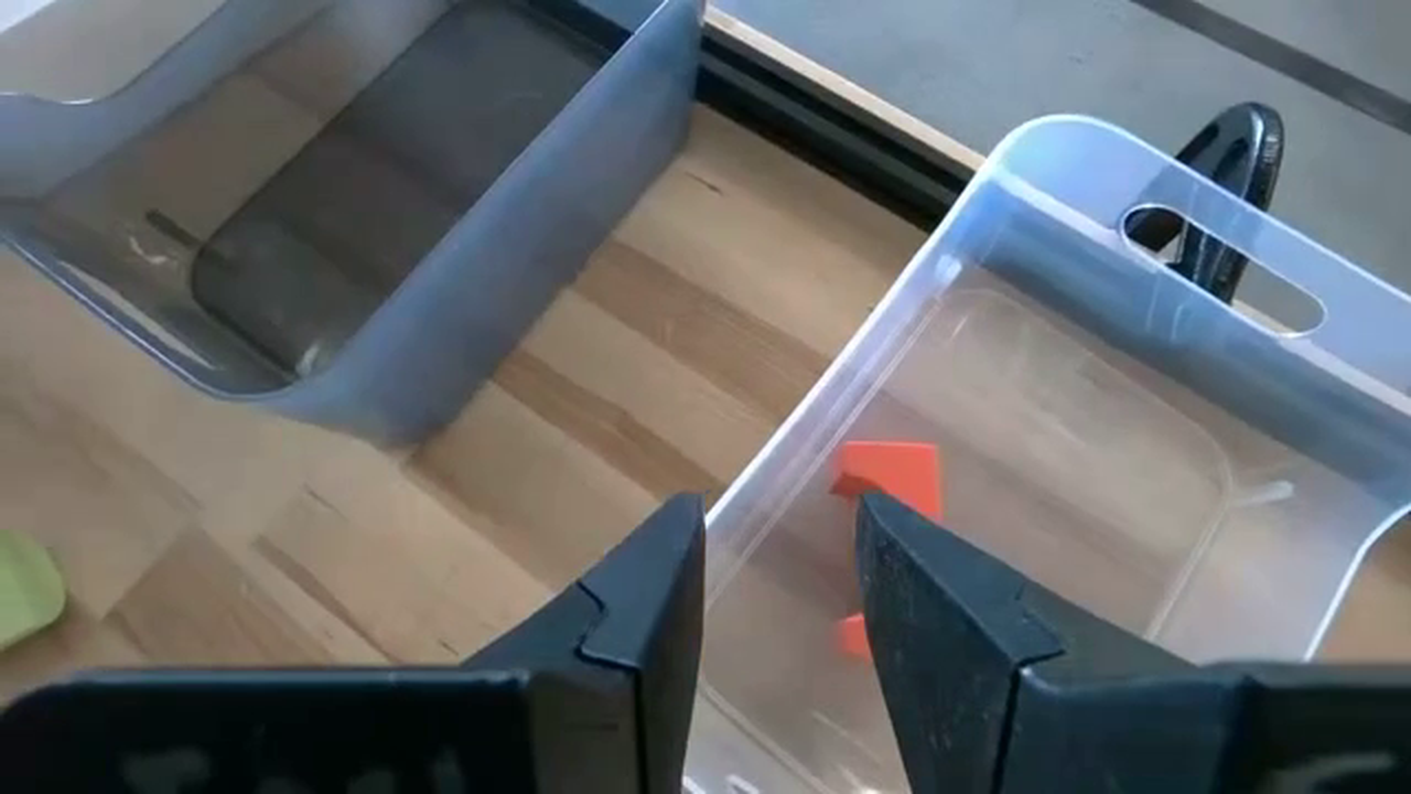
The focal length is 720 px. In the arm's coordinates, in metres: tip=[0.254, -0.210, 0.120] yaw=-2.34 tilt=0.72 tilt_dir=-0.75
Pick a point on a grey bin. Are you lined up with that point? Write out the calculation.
Grey bin: at (320, 208)
Going straight down, the gripper lands at: (759, 601)
Offset right in the image: about -0.166 m
Offset up in the image: about 0.143 m
Image right, in the arm's axes = (cos(yaw), sin(yaw)) = (cos(-2.34), sin(-2.34)) = (-0.696, -0.718)
Image up, in the arm's axes = (-sin(yaw), cos(yaw)) = (0.718, -0.696)
Move = offset right * image right + offset up * image up = -0.166 * (-0.696, -0.718) + 0.143 * (0.718, -0.696) = (0.218, 0.020) m
Target = tip + move = (0.254, -0.210) + (0.218, 0.020) = (0.472, -0.190) m
Distance to move = sqrt(0.218^2 + 0.020^2) = 0.219 m
Lined up (within 0.02 m)? 0.219 >= 0.02, so no
